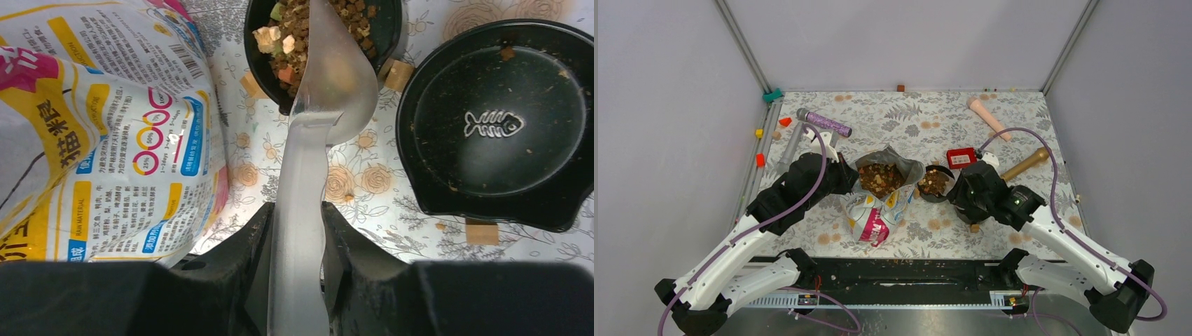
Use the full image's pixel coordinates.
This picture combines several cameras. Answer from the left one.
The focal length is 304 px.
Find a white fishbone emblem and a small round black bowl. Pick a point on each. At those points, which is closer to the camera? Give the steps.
White fishbone emblem: pixel (511, 126), depth ~ 21.0 cm
Small round black bowl: pixel (255, 18), depth ~ 25.3 cm
Comparison: 21.0 < 25.3
Closer to the camera: white fishbone emblem
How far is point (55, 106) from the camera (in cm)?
14.5
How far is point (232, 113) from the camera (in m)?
0.34
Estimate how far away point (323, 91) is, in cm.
14.8
